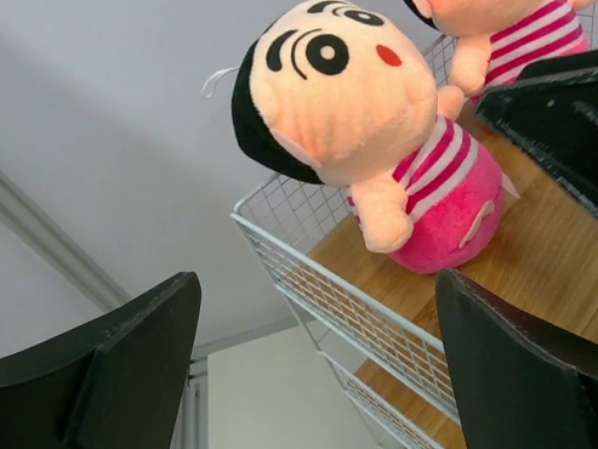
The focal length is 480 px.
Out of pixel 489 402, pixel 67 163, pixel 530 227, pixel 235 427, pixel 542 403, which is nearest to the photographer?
pixel 542 403

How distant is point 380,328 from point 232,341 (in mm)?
602

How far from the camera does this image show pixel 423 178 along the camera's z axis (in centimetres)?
25.1

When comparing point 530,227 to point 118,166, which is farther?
point 118,166

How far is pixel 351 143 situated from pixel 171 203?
0.445m

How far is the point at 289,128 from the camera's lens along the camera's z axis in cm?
22.7

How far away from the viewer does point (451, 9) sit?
0.968 ft

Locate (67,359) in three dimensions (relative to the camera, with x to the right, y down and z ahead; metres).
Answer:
(-0.039, 0.023, 0.081)

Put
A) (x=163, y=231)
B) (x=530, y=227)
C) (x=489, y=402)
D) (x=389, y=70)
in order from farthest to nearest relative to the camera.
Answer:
(x=163, y=231)
(x=530, y=227)
(x=389, y=70)
(x=489, y=402)

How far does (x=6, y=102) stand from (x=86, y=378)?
532mm

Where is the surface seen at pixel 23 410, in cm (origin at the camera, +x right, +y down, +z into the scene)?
(-3.6, 2.5, 6.3)

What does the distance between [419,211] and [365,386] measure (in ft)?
0.722

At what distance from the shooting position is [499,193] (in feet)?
0.860

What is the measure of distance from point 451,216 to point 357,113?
0.254ft

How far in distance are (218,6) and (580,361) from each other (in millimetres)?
496

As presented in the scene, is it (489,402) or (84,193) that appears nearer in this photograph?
(489,402)

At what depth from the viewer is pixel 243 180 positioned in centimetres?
62.3

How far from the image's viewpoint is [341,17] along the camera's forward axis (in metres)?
0.230

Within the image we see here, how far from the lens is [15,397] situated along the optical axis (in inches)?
2.42

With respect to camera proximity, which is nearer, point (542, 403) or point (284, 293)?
point (542, 403)

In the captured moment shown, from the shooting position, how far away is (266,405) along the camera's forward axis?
72.8cm

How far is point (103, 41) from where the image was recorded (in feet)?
1.603

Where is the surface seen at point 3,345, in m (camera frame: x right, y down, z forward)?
(-0.316, 0.129, 0.511)
